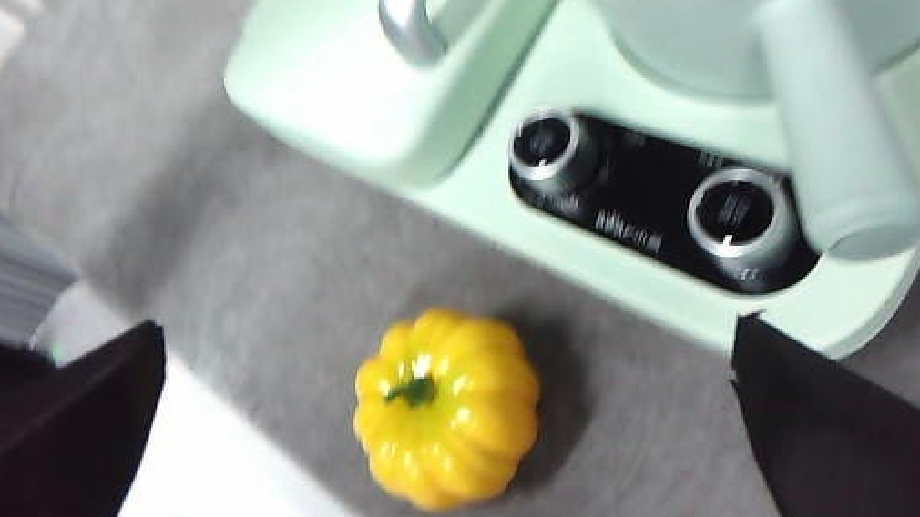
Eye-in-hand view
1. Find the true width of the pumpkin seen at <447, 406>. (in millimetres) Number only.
80
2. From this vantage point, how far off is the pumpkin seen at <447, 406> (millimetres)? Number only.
336
